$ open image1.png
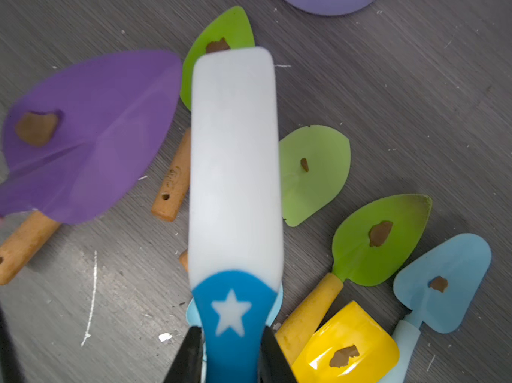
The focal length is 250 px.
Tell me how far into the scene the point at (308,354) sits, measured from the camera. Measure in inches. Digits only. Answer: 9.1
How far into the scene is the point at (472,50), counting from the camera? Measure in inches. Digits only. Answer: 11.4
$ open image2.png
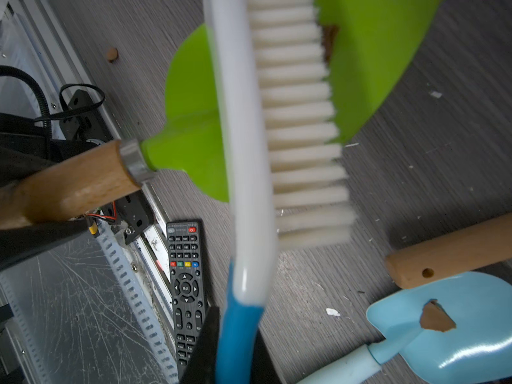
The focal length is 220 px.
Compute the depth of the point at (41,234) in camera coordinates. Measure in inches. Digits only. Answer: 2.9
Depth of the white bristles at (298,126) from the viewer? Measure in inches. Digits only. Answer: 2.5
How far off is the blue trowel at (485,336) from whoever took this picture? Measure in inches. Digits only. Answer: 6.3
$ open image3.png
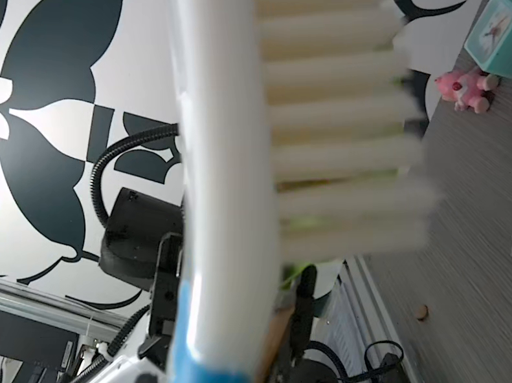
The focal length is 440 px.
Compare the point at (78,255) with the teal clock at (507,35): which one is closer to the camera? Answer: teal clock at (507,35)
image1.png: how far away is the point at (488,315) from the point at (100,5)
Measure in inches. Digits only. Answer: 18.6
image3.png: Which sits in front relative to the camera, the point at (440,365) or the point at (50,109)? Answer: point at (440,365)
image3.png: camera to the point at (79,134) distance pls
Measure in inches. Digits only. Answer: 25.6
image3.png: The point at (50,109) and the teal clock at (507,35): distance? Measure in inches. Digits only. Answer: 23.0
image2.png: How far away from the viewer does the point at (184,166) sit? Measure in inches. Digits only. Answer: 3.5
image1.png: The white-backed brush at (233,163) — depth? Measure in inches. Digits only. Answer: 3.4
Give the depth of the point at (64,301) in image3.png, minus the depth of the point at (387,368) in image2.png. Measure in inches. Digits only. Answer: 23.0
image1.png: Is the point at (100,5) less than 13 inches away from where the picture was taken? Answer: Yes.
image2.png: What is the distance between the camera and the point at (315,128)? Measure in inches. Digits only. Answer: 2.6
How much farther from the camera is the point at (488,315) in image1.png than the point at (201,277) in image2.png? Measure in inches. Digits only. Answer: 1.5
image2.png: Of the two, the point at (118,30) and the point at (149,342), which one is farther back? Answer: point at (149,342)
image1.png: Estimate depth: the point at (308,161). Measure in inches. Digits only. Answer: 9.8
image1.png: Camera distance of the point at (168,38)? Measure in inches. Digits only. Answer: 9.5
